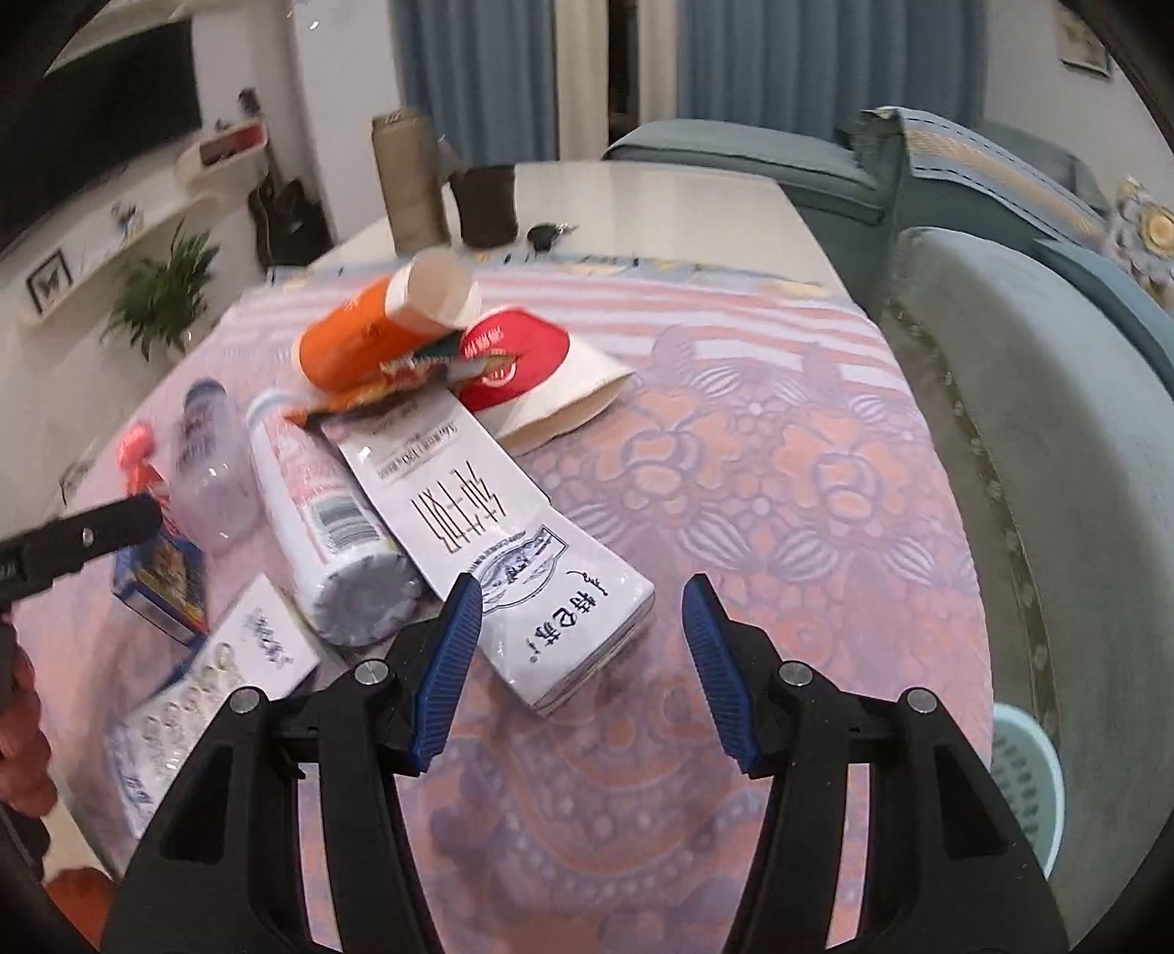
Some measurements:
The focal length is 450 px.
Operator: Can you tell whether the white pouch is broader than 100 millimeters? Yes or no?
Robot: no
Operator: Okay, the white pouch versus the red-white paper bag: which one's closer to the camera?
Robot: white pouch
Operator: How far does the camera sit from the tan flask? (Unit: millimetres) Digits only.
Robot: 396
